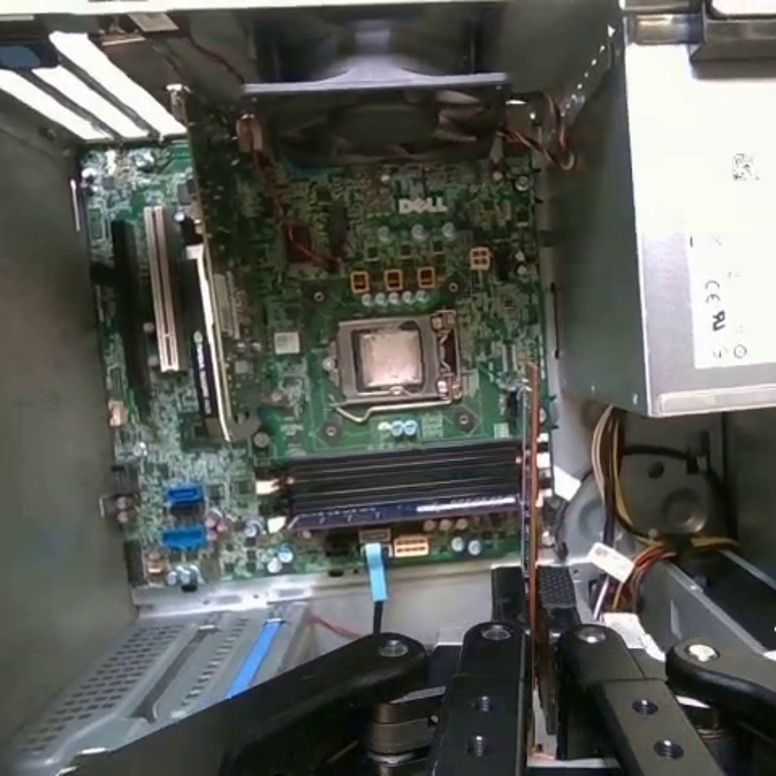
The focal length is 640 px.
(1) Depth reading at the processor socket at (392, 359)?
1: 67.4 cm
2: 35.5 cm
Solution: 2
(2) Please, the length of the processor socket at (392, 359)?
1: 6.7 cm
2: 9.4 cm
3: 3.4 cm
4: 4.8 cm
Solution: 1
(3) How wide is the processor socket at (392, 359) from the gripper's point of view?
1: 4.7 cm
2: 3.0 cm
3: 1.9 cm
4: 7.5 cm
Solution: 1
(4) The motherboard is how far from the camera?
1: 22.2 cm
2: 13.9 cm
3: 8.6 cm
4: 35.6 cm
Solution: 4
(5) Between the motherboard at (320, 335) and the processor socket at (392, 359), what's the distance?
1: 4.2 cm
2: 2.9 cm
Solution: 1
